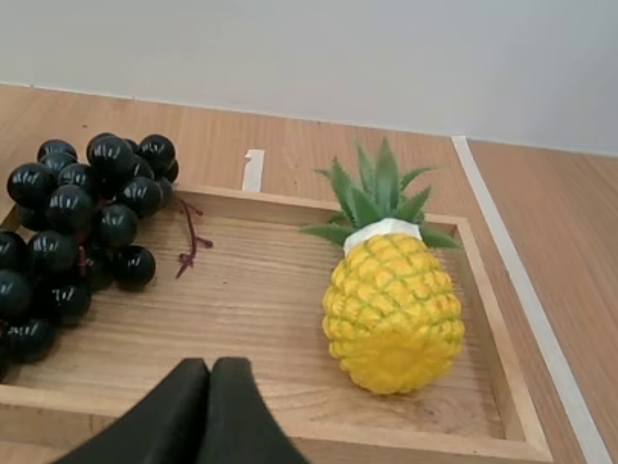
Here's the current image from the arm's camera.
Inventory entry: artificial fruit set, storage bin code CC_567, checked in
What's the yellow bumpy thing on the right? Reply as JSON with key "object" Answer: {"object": "toy pineapple"}
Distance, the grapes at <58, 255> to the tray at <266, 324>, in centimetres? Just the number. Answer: 10.1
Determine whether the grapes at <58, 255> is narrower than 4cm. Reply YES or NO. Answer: YES.
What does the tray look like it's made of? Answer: The tray seems to be made of light-coloured wood.
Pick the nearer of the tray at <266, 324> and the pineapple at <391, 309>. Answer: pineapple
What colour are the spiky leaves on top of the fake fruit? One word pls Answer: Green
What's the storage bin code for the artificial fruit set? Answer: Bin code CC_567
